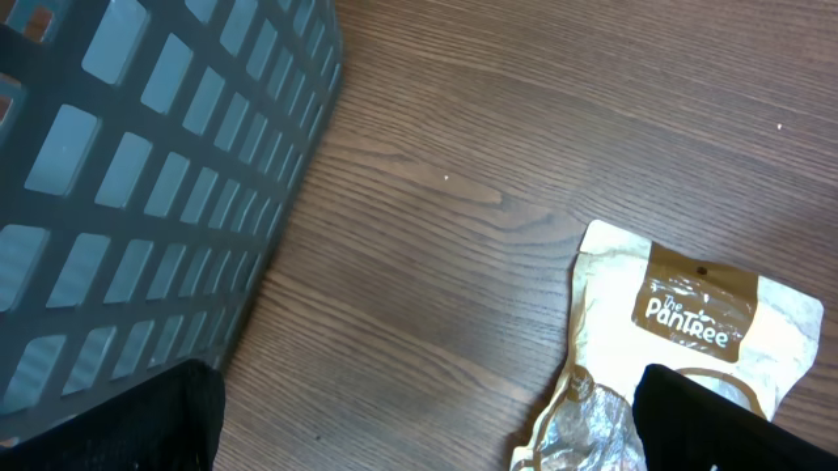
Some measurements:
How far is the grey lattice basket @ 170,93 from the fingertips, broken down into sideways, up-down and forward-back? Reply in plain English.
Measured from the fingertips in the gripper frame, the grey lattice basket @ 170,93 lies 89 mm to the left, 52 mm up and 88 mm forward.

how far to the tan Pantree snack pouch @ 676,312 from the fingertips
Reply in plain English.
The tan Pantree snack pouch @ 676,312 sits 245 mm from the gripper's fingertips.

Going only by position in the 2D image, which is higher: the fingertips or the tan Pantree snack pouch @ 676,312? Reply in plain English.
In the 2D image, the tan Pantree snack pouch @ 676,312 appears higher than the fingertips.

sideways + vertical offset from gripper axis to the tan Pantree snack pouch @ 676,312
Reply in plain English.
Aligning the claw with the tan Pantree snack pouch @ 676,312 in the tool frame takes 166 mm to the right and 92 mm down.

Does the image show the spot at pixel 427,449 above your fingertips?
No.

